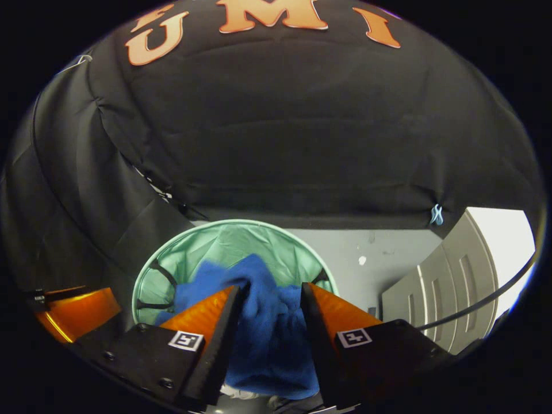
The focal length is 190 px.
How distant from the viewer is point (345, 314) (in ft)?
0.311

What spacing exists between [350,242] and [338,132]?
2.214ft

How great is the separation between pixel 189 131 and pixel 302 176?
520 millimetres

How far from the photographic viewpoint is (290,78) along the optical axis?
0.463m

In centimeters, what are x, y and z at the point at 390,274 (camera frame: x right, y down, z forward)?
(61.6, 39.9, 78.0)

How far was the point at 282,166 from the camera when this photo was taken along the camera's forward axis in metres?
0.752

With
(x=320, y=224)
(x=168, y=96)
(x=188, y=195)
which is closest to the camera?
(x=168, y=96)

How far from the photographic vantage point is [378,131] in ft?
1.968

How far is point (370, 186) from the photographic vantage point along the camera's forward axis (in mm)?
830

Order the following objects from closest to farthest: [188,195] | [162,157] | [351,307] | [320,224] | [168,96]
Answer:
1. [351,307]
2. [168,96]
3. [162,157]
4. [188,195]
5. [320,224]

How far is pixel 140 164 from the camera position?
707 mm

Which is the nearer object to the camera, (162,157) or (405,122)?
(405,122)

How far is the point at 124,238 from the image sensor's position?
31.46 inches

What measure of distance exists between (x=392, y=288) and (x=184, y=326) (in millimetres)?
770

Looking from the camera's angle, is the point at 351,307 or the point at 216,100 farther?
the point at 216,100

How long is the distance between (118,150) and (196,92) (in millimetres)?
566

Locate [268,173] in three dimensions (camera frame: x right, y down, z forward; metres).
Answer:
(-0.033, -0.162, 0.783)

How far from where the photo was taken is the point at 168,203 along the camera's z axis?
0.957m

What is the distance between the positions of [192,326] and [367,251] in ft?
3.353

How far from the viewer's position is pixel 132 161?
69.1 centimetres

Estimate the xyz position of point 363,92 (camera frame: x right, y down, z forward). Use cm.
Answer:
(31.6, -46.1, 47.7)

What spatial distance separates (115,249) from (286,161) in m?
1.104

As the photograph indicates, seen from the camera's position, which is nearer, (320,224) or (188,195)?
(188,195)
